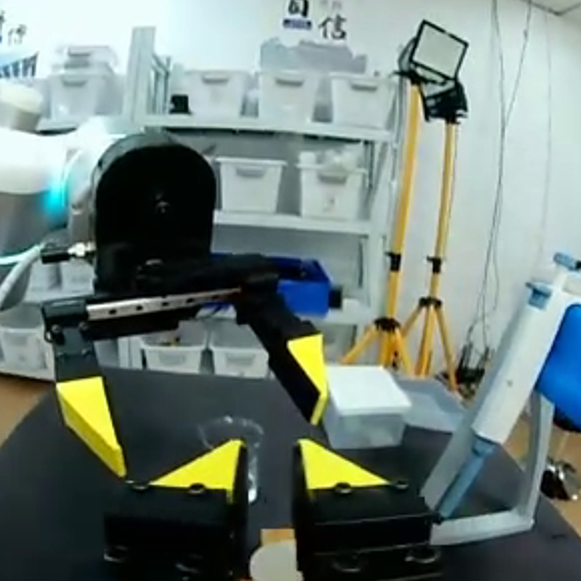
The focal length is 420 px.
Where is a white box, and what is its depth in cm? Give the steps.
Position in the image: (249, 179)
Edge pixels: (249, 211), (251, 159)
Apparent size = √((251 - 249)² + (211 - 159)²) = 52 px
True size ≈ 22.8 cm
Distance from the camera = focal length × true size / apparent size = 420 × 22.8 / 52 = 184.2 cm
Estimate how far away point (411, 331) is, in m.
2.441
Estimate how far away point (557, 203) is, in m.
2.348
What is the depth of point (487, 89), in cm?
216.0
